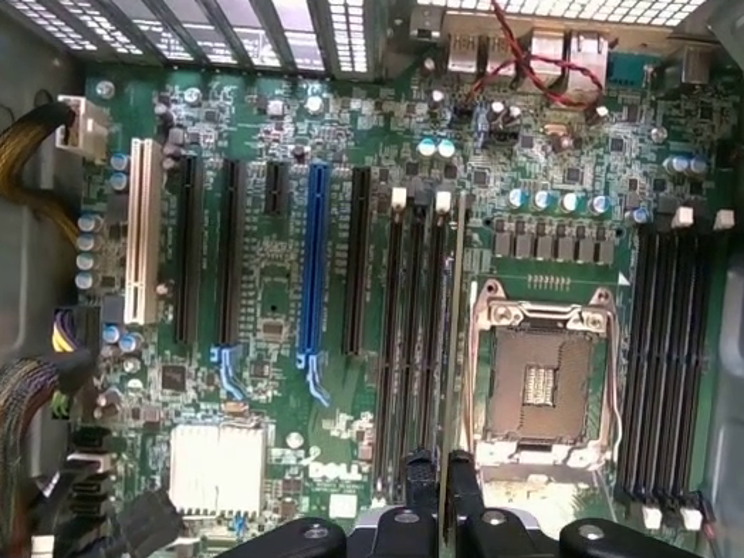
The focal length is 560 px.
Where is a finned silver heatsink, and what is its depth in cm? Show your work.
Pixel: (217, 469)
Edge pixels: (171, 466), (265, 469)
Size in the image = √((265 - 171)² + (469 - 466)²) = 94 px
Physical size ≈ 4.4 cm
Depth = focal length · physical size / size in the image = 560 · 4.4 / 94 = 26.2 cm
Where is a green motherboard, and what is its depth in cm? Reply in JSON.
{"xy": [283, 253], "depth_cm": 27.4}
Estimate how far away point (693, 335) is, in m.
0.278
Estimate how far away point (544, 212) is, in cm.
27.6
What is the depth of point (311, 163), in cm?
26.1
